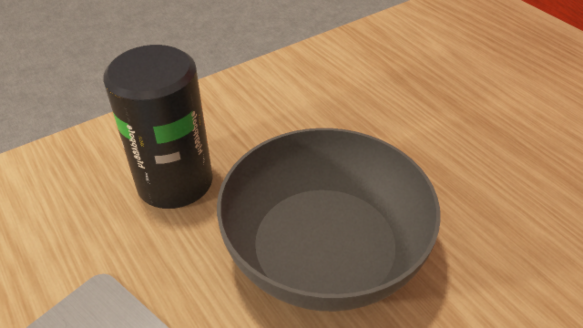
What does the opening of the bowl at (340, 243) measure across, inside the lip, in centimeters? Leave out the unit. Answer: 15.2
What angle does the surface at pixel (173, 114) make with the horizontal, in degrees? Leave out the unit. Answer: 90
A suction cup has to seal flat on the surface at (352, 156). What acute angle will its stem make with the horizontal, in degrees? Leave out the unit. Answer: 21
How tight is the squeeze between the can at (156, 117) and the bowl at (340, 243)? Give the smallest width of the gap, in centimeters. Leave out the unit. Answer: 3.4
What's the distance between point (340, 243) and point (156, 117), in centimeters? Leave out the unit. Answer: 16.6
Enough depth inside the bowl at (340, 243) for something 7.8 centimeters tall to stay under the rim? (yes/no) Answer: No
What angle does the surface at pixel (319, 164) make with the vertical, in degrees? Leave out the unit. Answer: 31
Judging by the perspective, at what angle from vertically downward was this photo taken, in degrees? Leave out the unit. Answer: 45
